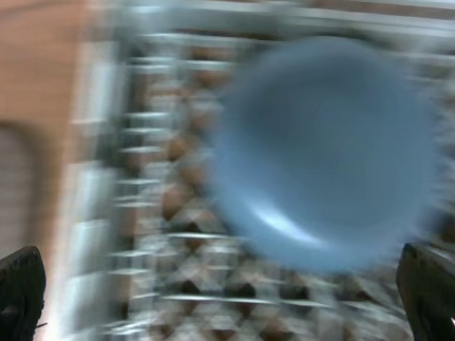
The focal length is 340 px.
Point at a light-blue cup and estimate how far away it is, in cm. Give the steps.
Pixel: (326, 171)
Opposite edges: (214, 152), (438, 157)
Apparent size = √((438 - 214)² + (157 - 152)²) = 224 px
Actual size ≈ 17.4 cm
Distance from the camera = focal length × actual size / apparent size = 340 × 17.4 / 224 = 26.4 cm
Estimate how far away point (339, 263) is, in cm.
25.9
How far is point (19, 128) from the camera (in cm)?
34.8
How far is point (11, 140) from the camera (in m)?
0.34
